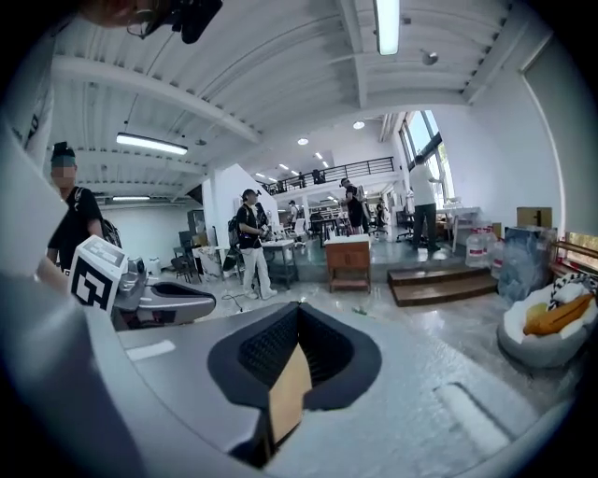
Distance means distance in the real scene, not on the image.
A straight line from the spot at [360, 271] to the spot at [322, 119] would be 2.38 metres long.
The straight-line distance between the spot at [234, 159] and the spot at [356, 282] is 3.18 metres.
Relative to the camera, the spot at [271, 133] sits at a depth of 2.17 metres.
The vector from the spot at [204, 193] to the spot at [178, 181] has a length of 1.08 metres.
